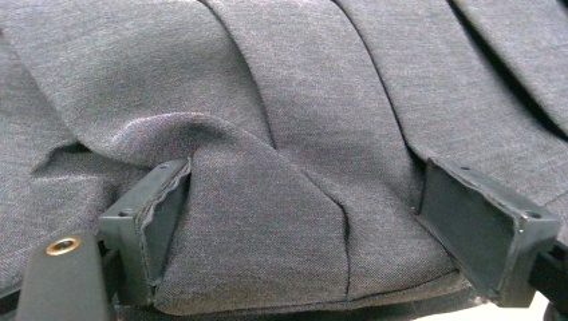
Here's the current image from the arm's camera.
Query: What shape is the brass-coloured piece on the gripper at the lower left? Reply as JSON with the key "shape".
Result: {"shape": "round"}
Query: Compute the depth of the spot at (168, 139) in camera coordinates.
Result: 95 mm
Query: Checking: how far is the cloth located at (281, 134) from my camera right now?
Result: 104 mm
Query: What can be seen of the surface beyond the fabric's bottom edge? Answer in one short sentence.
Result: Only a small patch of a pale, whitish surface shows at the bottom right.
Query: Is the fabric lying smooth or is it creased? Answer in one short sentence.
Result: The fabric is creased, with several folds running through it.
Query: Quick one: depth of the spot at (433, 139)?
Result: 120 mm
